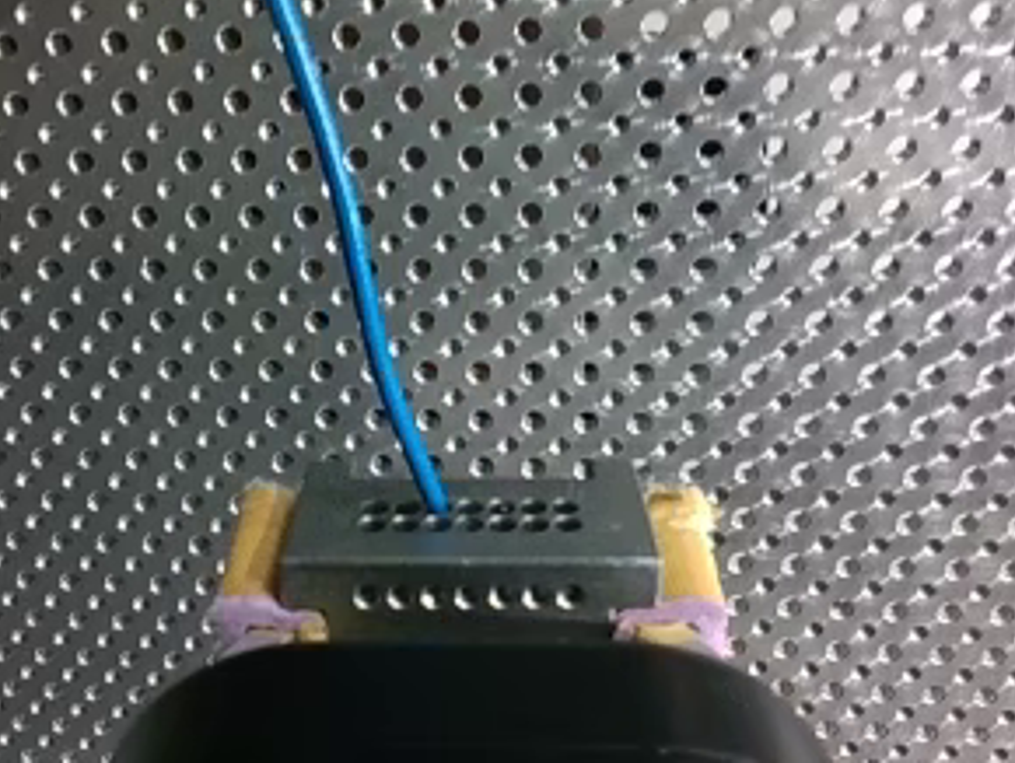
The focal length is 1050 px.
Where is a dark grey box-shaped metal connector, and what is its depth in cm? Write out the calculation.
Location: (519, 568)
Edge pixels: (285, 551), (656, 551)
Size in pixels = 656 - 285 = 371 px
True size ~ 4.0 cm
Distance = focal length * true size / size in pixels = 1050 * 4.0 / 371 = 11.3 cm
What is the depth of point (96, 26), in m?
0.359
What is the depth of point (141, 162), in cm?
38.0
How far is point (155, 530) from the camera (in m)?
0.443
